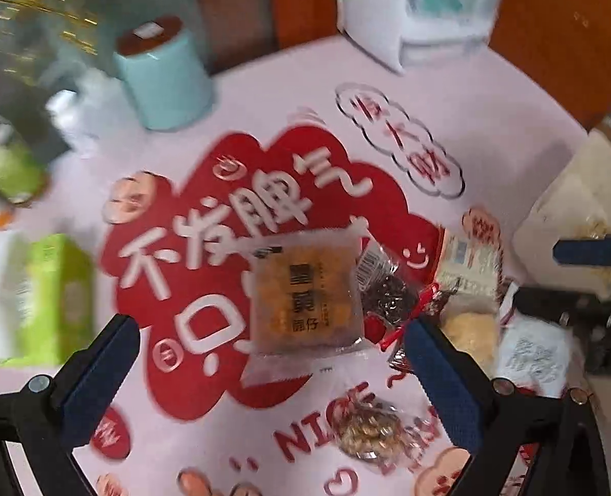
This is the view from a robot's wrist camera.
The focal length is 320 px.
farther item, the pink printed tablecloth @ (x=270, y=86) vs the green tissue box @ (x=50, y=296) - The pink printed tablecloth
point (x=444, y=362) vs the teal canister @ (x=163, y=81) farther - The teal canister @ (x=163, y=81)
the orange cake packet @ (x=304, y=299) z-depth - 24cm
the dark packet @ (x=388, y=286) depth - 27cm
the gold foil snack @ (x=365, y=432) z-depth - 21cm
